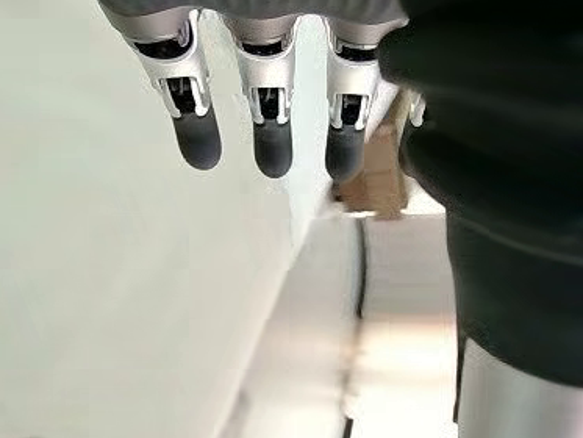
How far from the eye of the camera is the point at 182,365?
0.48 m

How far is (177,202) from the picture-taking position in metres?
0.47

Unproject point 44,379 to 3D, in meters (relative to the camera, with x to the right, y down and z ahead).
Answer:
(-0.178, 0.117, 0.346)

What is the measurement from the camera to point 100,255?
0.39m

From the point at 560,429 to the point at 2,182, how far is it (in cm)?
34.2

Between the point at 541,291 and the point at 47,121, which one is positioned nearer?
the point at 541,291

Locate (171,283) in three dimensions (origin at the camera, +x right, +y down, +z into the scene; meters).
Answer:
(-0.113, 0.063, 0.460)

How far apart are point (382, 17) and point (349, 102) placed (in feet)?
0.24

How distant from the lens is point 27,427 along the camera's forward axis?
0.34 m

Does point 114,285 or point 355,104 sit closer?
point 355,104

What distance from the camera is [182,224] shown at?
0.47 meters

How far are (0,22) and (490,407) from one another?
34.7 centimetres

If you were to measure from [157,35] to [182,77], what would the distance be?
3.3cm

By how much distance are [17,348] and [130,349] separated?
10.1cm

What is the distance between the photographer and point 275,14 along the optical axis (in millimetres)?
90

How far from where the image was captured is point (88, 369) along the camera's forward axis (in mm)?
376

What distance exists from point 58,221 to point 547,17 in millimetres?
360

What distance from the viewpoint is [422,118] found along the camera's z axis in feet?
0.20

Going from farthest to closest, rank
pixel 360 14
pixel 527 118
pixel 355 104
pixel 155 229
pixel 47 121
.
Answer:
1. pixel 155 229
2. pixel 47 121
3. pixel 355 104
4. pixel 360 14
5. pixel 527 118

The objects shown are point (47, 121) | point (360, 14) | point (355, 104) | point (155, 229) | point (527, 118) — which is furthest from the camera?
point (155, 229)

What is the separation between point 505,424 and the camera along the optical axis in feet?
0.20

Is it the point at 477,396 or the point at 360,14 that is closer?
the point at 477,396

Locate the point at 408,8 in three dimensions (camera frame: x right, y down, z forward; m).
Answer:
(0.014, -0.024, 0.060)
